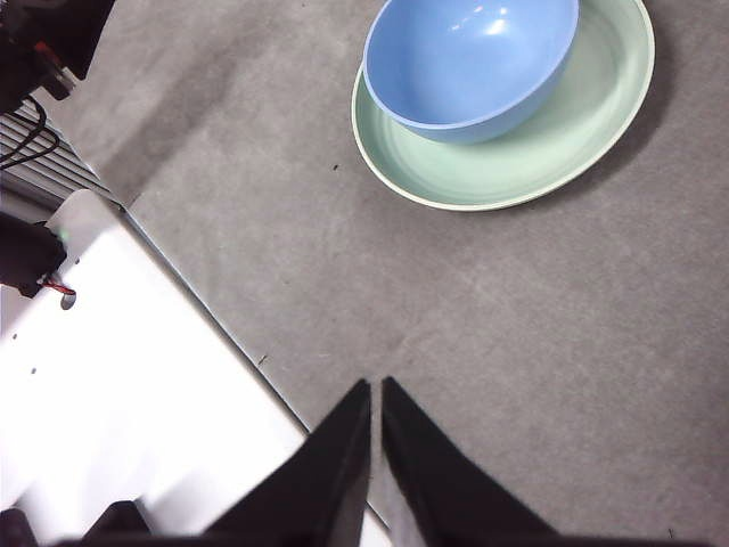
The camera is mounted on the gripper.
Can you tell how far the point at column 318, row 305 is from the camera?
37.2cm or so.

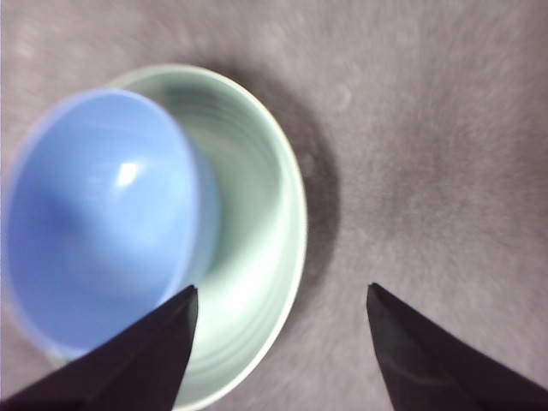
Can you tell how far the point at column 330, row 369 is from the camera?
20.0cm or so.

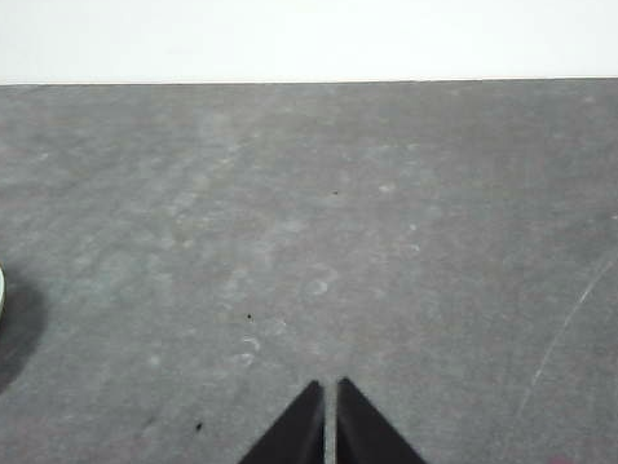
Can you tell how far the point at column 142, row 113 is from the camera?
65.1cm or so.

